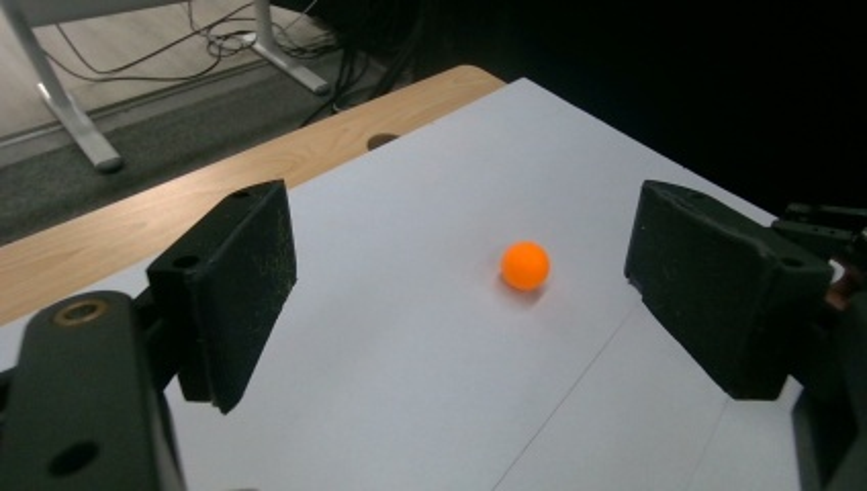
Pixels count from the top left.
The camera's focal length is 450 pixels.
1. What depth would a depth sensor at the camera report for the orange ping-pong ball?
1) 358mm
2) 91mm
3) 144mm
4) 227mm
1) 358mm
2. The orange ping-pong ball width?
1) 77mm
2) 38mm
2) 38mm
